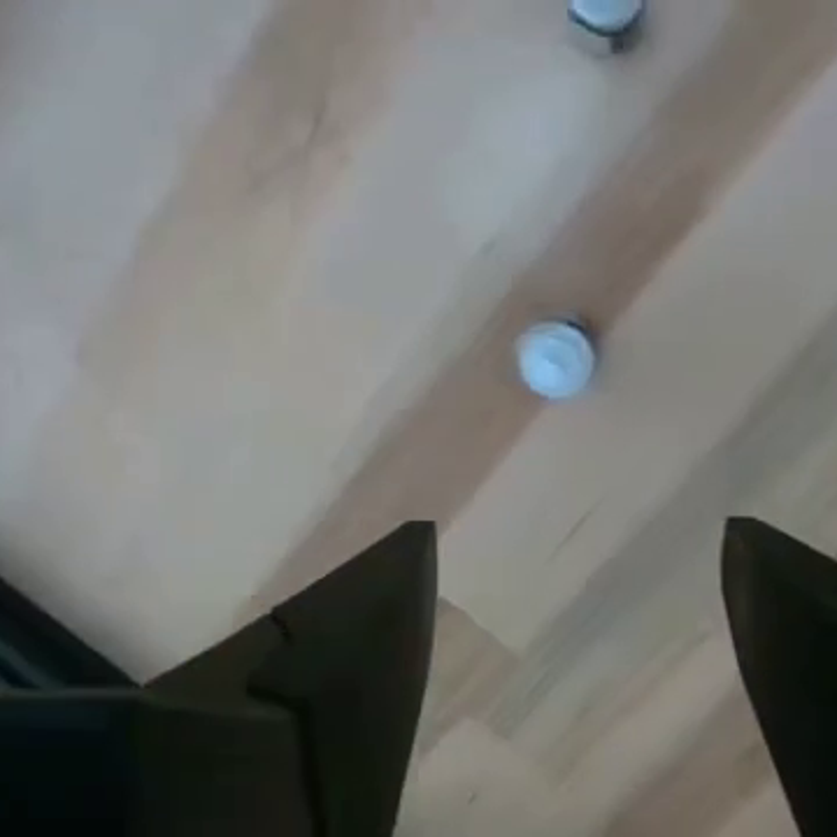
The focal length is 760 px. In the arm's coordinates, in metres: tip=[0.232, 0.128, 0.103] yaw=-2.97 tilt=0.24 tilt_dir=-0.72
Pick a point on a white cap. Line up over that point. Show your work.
White cap: pixel (554, 347)
Where the gripper would land: (611, 431)
Offset right in the picture ≈ -0.014 m
Offset up in the picture ≈ 0.025 m
Picture right, in the arm's axes = (cos(yaw), sin(yaw)) = (cos(-2.97), sin(-2.97)) = (-0.985, -0.171)
Picture up, in the arm's axes = (-sin(yaw), cos(yaw)) = (0.171, -0.985)
Move = offset right × picture right + offset up × picture up = -0.014 × (-0.985, -0.171) + 0.025 × (0.171, -0.985) = (0.018, -0.022) m
Goal = tip + move = (0.232, 0.128) + (0.018, -0.022) = (0.250, 0.106) m
Distance to move = √(0.018² + (-0.022)²) = 0.028 m
Lined up already (within 0.02 m)? 0.028 ≥ 0.02, so no
